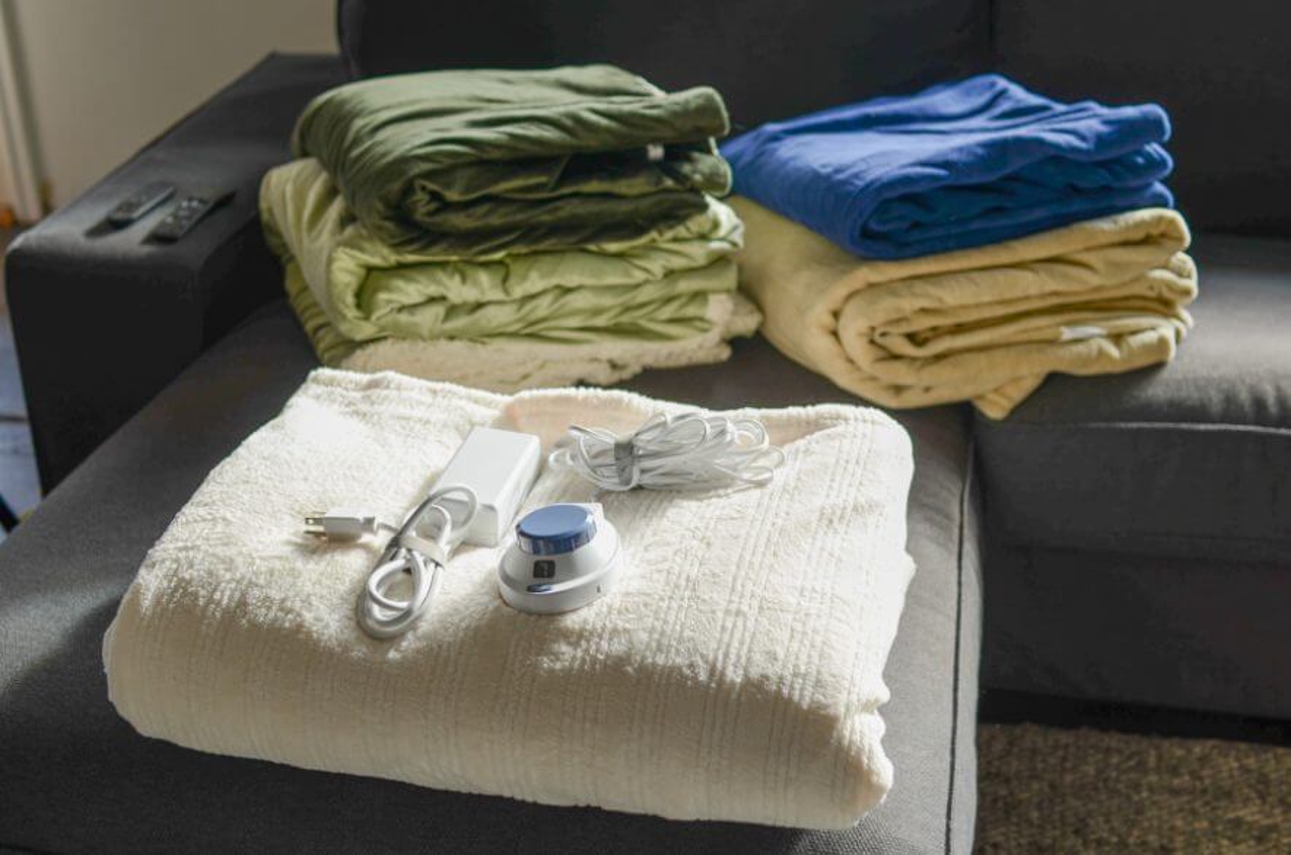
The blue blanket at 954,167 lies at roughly 6.8 ft from the camera.
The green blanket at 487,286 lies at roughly 7.0 ft from the camera.
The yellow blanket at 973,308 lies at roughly 6.9 ft from the camera.
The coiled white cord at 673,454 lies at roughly 6.0 ft from the camera.
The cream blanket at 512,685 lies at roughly 5.4 ft from the camera.
